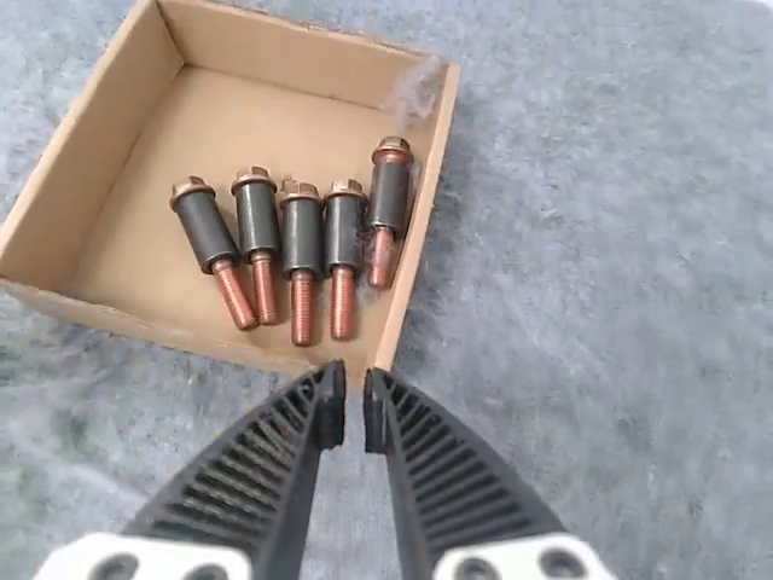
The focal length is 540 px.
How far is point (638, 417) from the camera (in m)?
0.279
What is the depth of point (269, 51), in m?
0.307
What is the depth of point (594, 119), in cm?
34.3
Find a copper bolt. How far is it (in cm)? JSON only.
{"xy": [302, 286], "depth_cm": 26.5}
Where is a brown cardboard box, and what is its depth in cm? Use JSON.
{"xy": [202, 90], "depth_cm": 32.6}
